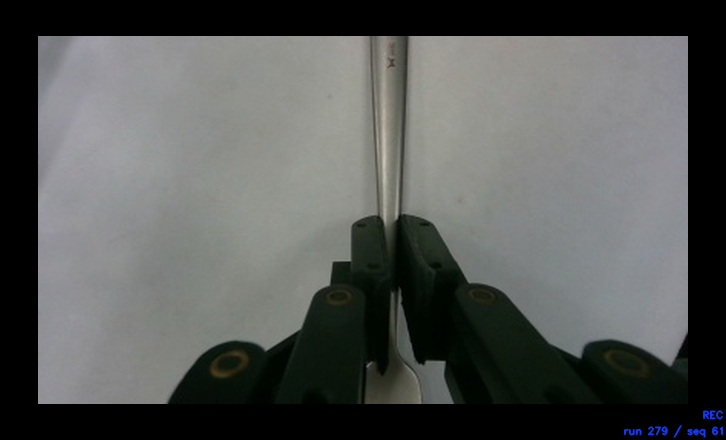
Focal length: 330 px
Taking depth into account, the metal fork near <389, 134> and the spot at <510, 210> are 4.8 cm apart.
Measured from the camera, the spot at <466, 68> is 11.2 cm away.
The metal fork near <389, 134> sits 10.5 cm from the camera.
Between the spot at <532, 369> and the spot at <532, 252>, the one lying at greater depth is the spot at <532, 252>.
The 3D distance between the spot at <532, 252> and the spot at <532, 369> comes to 7.1 cm.
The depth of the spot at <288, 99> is 11.2 cm.
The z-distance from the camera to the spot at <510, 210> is 11.1 cm.
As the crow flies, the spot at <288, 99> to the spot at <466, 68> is 6.1 cm.
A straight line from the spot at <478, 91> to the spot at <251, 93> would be 7.7 cm long.
